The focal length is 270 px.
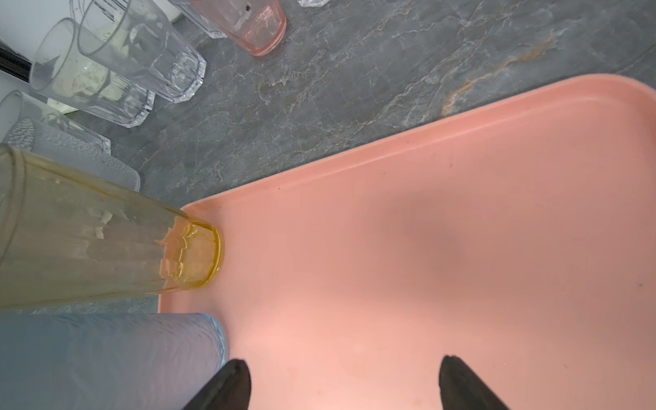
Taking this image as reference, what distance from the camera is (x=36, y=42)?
0.60 metres

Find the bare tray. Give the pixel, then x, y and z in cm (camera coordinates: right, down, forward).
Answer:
(468, 247), at (9.0, 2.6, 16.9)

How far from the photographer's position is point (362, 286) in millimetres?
193

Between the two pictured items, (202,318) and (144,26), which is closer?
(202,318)

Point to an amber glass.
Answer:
[68, 240]

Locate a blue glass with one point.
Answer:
(81, 374)

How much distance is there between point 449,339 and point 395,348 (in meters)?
0.04

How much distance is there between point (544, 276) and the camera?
148mm

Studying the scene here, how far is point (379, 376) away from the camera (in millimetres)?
174

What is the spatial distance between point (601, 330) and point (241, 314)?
0.790 ft

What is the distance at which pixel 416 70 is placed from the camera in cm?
21.9

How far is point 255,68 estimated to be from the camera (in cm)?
30.6

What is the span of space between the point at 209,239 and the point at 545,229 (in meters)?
0.25

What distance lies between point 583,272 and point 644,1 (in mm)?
163

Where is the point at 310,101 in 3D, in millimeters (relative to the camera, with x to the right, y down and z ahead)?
(-16, -91, 261)

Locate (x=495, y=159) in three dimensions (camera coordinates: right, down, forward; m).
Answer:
(0.110, -0.028, 0.174)

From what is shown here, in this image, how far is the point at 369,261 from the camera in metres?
0.20

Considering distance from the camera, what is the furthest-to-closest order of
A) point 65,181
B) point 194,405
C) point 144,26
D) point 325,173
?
point 144,26, point 325,173, point 65,181, point 194,405

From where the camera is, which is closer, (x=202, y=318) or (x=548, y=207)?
(x=548, y=207)

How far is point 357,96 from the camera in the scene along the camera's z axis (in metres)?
0.24
